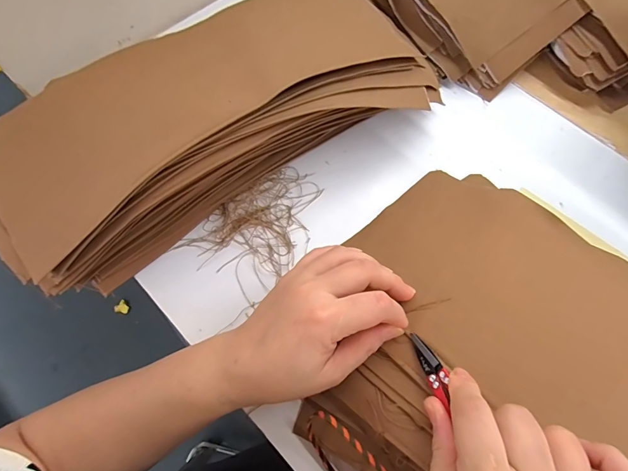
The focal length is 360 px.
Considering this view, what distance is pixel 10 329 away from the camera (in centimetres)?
165.0

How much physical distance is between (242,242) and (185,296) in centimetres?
7.2

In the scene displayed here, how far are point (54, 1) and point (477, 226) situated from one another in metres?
0.48

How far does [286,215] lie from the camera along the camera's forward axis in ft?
1.21

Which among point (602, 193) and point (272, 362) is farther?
point (602, 193)

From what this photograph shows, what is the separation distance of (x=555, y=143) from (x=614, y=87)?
0.347 ft

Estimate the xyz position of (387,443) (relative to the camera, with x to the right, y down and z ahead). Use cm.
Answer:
(5.1, 14.4, 24.7)

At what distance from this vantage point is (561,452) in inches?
7.17

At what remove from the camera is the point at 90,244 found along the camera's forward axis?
29.0cm

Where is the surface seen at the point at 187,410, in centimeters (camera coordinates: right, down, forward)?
(-8.9, 12.3, 25.2)

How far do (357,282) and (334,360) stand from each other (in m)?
0.05

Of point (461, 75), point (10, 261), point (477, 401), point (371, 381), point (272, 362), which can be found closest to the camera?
point (477, 401)

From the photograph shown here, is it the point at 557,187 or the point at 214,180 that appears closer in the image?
the point at 214,180

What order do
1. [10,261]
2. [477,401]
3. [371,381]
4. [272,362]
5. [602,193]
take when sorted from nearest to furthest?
[477,401] → [272,362] → [371,381] → [10,261] → [602,193]

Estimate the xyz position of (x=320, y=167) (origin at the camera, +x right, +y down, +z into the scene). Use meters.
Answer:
(0.007, -0.073, 0.392)

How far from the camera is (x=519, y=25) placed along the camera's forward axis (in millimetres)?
412

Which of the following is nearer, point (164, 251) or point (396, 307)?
point (396, 307)

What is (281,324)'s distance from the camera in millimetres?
239

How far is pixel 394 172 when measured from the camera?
38.8 centimetres

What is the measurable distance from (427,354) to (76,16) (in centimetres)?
49.9

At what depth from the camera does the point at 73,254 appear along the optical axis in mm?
286

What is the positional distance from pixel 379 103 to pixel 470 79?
16.0 centimetres

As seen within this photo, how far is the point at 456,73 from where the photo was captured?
1.430 feet
